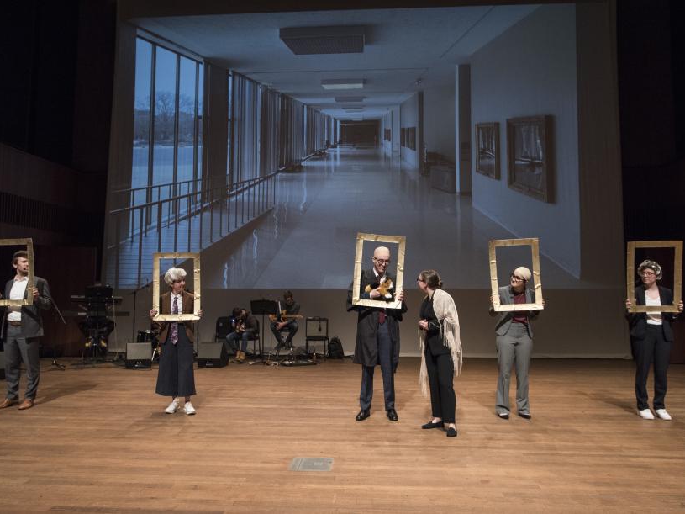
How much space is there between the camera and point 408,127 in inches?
382

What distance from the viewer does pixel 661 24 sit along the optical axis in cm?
886

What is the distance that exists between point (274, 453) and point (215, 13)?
6.67 m

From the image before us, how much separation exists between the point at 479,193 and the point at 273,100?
3.74 m

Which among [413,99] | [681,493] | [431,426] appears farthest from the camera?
[413,99]

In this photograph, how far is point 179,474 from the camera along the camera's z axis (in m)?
3.59

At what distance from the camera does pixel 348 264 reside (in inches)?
340

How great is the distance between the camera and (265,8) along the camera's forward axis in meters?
8.36

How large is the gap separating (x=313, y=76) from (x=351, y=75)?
62 centimetres

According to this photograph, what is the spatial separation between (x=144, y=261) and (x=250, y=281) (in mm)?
1663

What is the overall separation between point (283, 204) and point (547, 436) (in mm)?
5860

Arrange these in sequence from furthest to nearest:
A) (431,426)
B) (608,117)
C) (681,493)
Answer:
1. (608,117)
2. (431,426)
3. (681,493)

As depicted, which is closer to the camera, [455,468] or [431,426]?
[455,468]

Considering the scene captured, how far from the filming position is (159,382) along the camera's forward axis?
4.97 metres

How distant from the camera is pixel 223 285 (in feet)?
28.3

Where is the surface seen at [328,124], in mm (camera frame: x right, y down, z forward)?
(-255, -2358, 10513)

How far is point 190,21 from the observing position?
8581mm

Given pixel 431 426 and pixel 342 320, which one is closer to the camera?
pixel 431 426

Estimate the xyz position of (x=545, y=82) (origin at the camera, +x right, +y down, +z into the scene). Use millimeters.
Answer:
(2799, -2396, 8216)

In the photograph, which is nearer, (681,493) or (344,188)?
(681,493)

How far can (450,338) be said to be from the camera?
450cm

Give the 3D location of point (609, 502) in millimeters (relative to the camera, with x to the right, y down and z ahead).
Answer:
(1424, 1308, 3186)

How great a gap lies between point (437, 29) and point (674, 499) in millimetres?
7074
